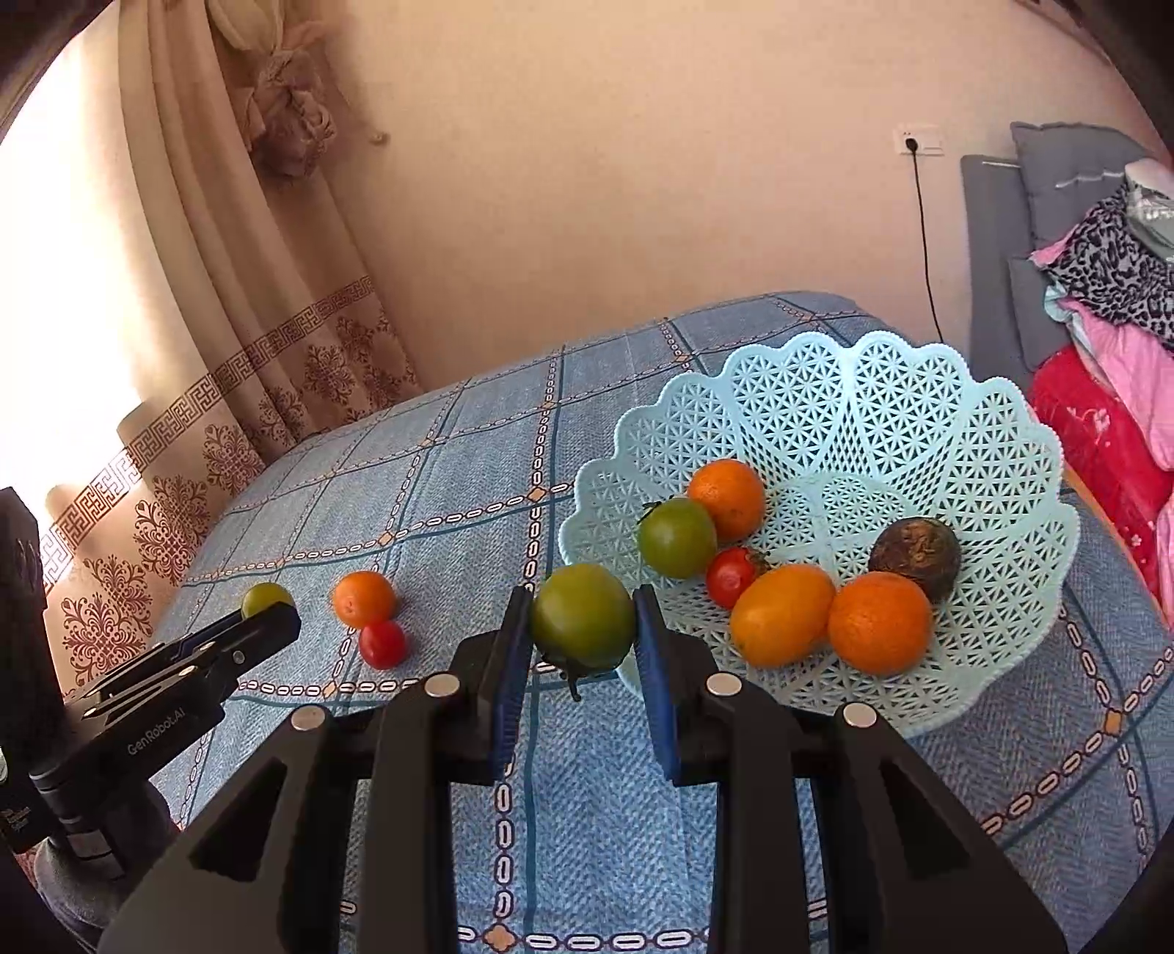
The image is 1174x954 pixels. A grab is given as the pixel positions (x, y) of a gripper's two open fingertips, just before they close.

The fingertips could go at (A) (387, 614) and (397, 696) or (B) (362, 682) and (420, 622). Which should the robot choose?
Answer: B

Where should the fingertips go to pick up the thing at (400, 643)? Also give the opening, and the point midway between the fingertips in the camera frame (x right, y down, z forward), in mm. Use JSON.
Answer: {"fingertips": [[362, 671], [419, 634]], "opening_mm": 43, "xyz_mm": [-110, 96, 229]}

